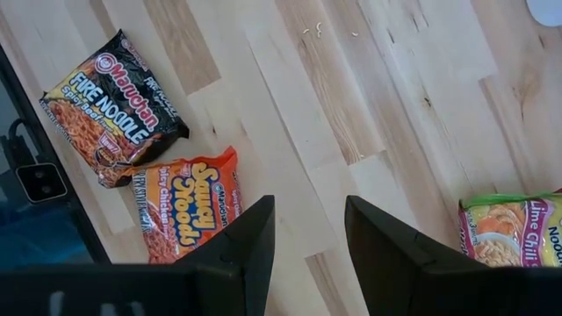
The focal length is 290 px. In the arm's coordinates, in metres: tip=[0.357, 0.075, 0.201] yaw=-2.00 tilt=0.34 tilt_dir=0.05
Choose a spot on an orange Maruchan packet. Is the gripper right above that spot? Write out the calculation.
Orange Maruchan packet: at (188, 198)
Spot straight below the gripper: (324, 166)
Error right in the picture ≈ -0.140 m
Error up in the picture ≈ -0.032 m
Picture right, in the arm's axes = (cos(yaw), sin(yaw)) = (cos(-2.00), sin(-2.00)) = (-0.416, -0.909)
Picture up, in the arm's axes = (-sin(yaw), cos(yaw)) = (0.909, -0.416)
Move = error right × picture right + error up × picture up = -0.140 × (-0.416, -0.909) + (-0.032) × (0.909, -0.416) = (0.029, 0.141) m
Goal = tip + move = (0.357, 0.075) + (0.029, 0.141) = (0.386, 0.216) m
Length of the move = √(0.029² + 0.141²) = 0.144 m
Lined up (within 0.02 m)? 0.144 ≥ 0.02, so no
